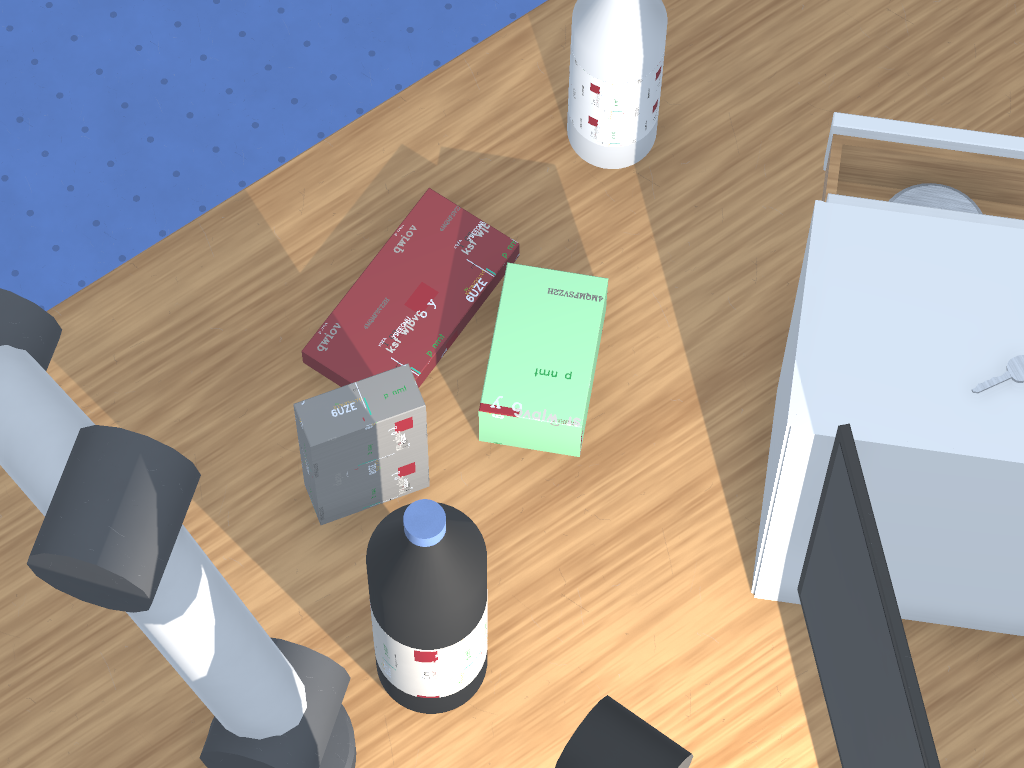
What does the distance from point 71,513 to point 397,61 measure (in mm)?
1577

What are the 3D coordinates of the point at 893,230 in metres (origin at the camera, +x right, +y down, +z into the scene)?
(0.274, -0.110, 2.374)

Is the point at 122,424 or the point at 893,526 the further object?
the point at 122,424

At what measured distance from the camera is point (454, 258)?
271.9 centimetres

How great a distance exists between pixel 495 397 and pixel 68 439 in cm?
51.3

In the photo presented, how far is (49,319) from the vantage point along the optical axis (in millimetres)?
2334

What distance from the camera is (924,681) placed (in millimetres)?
2602

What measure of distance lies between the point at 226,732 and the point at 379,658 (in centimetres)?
15.4

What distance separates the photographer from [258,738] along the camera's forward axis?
7.970ft

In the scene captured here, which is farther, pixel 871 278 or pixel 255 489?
pixel 255 489

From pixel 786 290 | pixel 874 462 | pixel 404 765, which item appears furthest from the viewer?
pixel 786 290

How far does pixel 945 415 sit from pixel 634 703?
1.361 ft

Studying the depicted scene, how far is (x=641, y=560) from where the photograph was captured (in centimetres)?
264.1

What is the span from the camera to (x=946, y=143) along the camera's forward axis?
8.242 ft

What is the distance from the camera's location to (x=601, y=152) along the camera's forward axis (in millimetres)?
2756

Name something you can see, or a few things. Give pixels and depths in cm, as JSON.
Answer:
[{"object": "bottle", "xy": [428, 606], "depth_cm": 237.0}]

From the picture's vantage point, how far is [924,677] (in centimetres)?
260.3

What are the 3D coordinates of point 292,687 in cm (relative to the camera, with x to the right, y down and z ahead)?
(-16.1, 22.2, 241.8)
